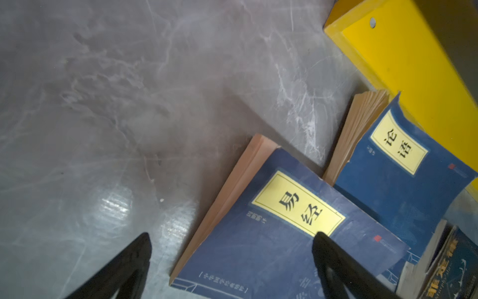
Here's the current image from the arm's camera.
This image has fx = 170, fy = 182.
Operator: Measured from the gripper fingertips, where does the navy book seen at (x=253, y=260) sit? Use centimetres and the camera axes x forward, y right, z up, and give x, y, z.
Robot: (5.0, 1.8, -4.0)
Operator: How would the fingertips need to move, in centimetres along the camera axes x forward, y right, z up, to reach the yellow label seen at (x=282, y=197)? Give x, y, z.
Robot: (4.0, 4.1, 1.3)
